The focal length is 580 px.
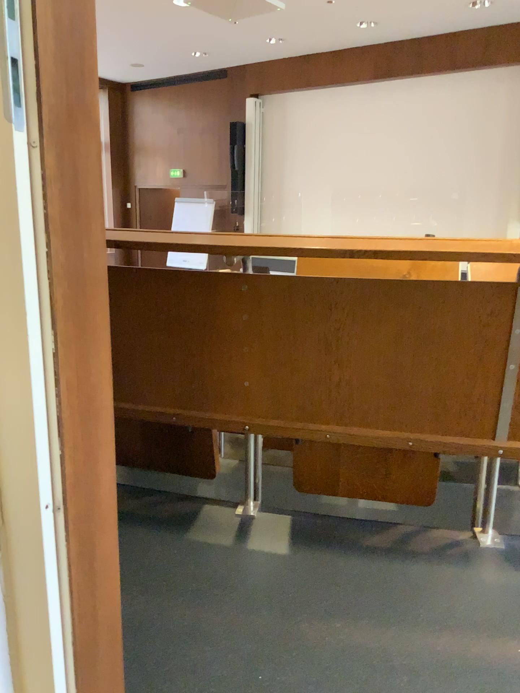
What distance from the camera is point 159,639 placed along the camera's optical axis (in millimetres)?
1138

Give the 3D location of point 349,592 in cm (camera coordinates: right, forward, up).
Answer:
(20, 129, -57)

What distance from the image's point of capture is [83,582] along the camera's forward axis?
71cm

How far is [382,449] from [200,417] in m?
0.52

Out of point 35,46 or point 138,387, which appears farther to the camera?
point 138,387

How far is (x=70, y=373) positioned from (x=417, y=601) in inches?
39.2

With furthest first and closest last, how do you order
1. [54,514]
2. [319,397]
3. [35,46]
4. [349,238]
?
[319,397], [349,238], [54,514], [35,46]

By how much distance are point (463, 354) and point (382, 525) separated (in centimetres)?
54

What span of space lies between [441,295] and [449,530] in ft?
2.22

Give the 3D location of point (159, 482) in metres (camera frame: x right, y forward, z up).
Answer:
(-0.35, 2.03, -0.50)

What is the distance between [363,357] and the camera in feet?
4.81

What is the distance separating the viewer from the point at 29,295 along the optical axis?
58 centimetres

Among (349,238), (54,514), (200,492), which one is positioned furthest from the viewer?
(200,492)

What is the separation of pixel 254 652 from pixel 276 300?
2.59 ft

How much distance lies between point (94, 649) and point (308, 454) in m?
1.00

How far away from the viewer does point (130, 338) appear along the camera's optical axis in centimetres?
161

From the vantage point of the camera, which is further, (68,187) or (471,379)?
(471,379)

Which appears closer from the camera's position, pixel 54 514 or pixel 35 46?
pixel 35 46

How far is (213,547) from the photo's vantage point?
146 centimetres

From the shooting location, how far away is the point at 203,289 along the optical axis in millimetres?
1513

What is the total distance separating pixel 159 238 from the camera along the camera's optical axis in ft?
4.74

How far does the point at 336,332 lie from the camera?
1.46 metres

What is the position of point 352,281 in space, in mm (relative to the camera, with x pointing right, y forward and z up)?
(228, 1413, 141)
